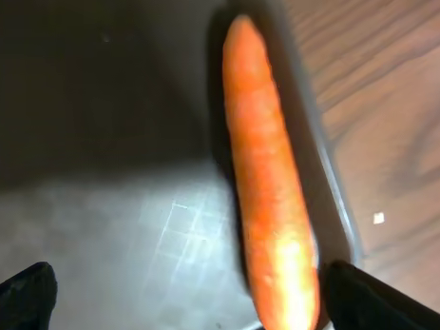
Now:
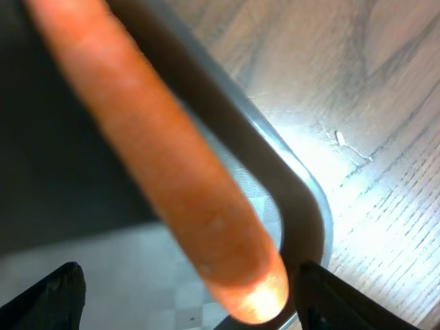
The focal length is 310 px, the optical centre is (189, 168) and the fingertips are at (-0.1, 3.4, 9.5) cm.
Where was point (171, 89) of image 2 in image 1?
[290, 142]
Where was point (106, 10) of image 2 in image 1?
[274, 79]
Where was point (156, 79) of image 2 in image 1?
[285, 131]
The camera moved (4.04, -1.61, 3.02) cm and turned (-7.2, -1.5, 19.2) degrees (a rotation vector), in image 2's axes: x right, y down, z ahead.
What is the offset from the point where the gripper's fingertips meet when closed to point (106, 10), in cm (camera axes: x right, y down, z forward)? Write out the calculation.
Match in image 1: (274, 79)
Lens distortion: small
With the camera's turn undone = (274, 79) rotated by (7.2, 1.5, -19.2) degrees = (244, 9)
Parallax in x = 244 − 106 = 138 px
Pixels from centre = 244 − 189 = 55 px
Depth = (focal length × move right − pixels from centre × move ahead) ÷ parallax = (310 × 4.04 − 55 × 3.02) ÷ 138 = (1252.4 − 166.1) ÷ 138 = 1086.3 ÷ 138 = 7.9 cm
Right of the camera = (x − centre x) × depth ÷ focal length = (106 − 189) × 7.9 ÷ 310 = -2.1 cm
Down from the camera = (y − centre y) × depth ÷ focal length = (10 − 168) × 7.9 ÷ 310 = -4.0 cm
From the fingertips = (right, down, depth) − fingertips = (-2.1, -4.0, 7.9) − (-0.1, 3.4, 9.5) = (-2.0, -7.4, -1.6) cm
Between the fingers? no
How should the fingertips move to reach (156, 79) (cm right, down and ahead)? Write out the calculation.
Match in image 1: (285, 131)
Lens distortion: small
With the camera's turn undone = (285, 131) rotated by (7.2, 1.5, -19.2) degrees = (272, 59)
Parallax in x = 272 − 156 = 116 px
Pixels from centre = 272 − 189 = 83 px
Depth = (focal length × move right − pixels from centre × move ahead) ÷ parallax = (310 × 4.04 − 83 × 3.02) ÷ 116 = (1252.4 − 250.66) ÷ 116 = 1001.74 ÷ 116 = 8.6 cm
Right of the camera = (x − centre x) × depth ÷ focal length = (156 − 189) × 8.6 ÷ 310 = -0.9 cm
Down from the camera = (y − centre y) × depth ÷ focal length = (79 − 168) × 8.6 ÷ 310 = -2.5 cm
From the fingertips = (right, down, depth) − fingertips = (-0.9, -2.5, 8.6) − (-0.1, 3.4, 9.5) = (-0.8, -5.9, -0.9) cm
Between the fingers? no
